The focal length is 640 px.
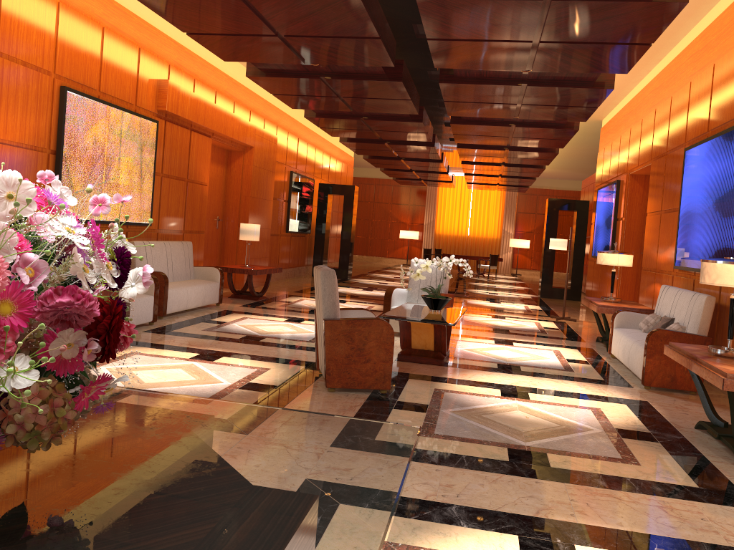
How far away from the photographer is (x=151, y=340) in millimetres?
6492

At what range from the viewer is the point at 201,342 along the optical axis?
6591mm

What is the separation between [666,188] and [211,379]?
6505 millimetres

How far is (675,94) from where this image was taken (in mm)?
8401

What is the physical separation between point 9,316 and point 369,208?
27467 millimetres

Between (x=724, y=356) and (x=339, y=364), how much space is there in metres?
2.75

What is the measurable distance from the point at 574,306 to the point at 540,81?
24.2 ft

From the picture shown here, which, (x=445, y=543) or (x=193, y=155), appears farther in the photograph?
(x=193, y=155)

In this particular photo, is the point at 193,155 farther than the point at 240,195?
No

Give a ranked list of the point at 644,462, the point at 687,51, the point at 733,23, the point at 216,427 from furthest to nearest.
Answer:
the point at 687,51 > the point at 733,23 > the point at 644,462 > the point at 216,427

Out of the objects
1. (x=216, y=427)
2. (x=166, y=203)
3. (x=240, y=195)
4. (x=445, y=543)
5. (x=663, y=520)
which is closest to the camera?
(x=216, y=427)

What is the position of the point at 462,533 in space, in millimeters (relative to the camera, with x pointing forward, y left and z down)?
(2753, -415, 1233)

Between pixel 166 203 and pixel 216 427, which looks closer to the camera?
pixel 216 427

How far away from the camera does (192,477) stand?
1290 millimetres

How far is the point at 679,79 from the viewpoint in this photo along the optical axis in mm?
8390

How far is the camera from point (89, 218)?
7386mm

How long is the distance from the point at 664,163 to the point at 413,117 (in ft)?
14.0

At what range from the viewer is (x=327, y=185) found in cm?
1683

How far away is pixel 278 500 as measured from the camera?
3.97 feet

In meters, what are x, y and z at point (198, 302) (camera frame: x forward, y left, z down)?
(8.76, 2.32, 0.73)

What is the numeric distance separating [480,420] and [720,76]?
189 inches

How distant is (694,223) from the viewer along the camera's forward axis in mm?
7041

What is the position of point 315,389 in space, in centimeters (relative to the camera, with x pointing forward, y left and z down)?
(504, 41, 111)
